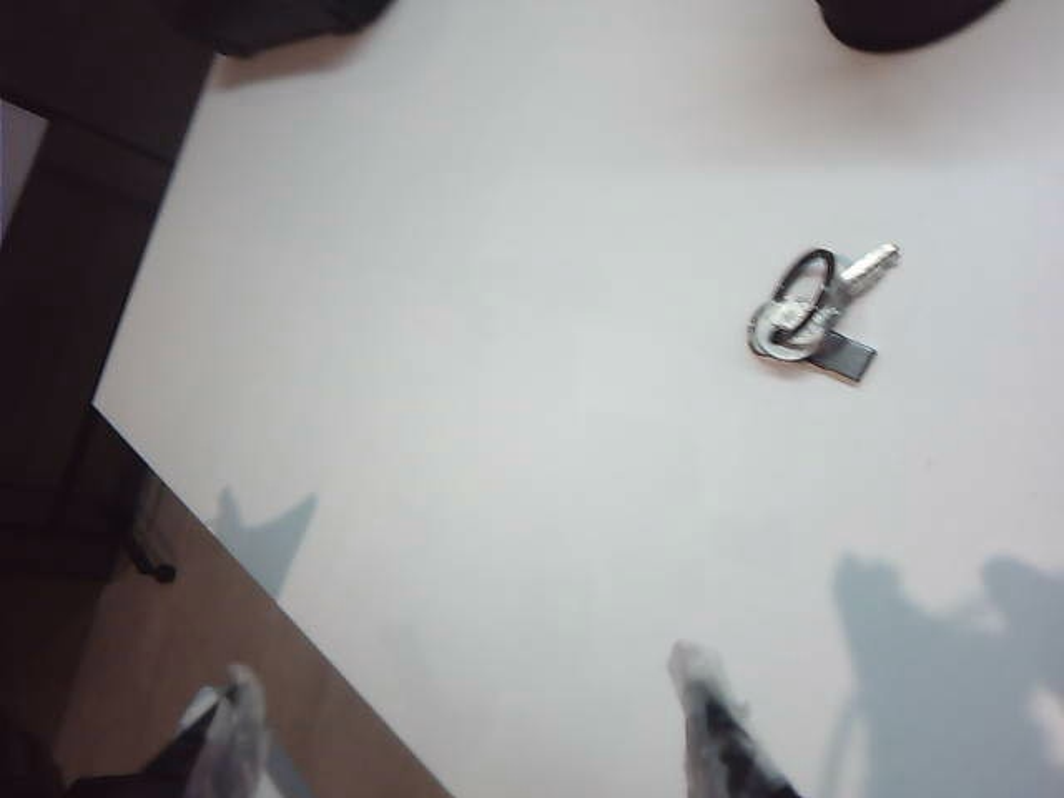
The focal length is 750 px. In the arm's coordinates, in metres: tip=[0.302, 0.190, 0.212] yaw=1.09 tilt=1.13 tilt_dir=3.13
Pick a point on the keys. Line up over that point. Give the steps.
Keys: pixel (810, 311)
Going straight down, the gripper lands at: (950, 713)
Error right in the image ~ -0.020 m
Error up in the image ~ 0.131 m
Image right, in the arm's axes = (cos(yaw), sin(yaw)) = (cos(1.09), sin(1.09)) = (0.462, 0.887)
Image up, in the arm's axes = (-sin(yaw), cos(yaw)) = (-0.887, 0.462)
Move = error right * image right + error up * image up = -0.020 * (0.462, 0.887) + 0.131 * (-0.887, 0.462) = (-0.125, 0.043) m
Target = tip + move = (0.302, 0.190) + (-0.125, 0.043) = (0.177, 0.233) m
Length of the move = sqrt((-0.125)**2 + 0.043**2) = 0.132 m
Lined up to begin with (within 0.02 m)? 0.132 >= 0.02, so no
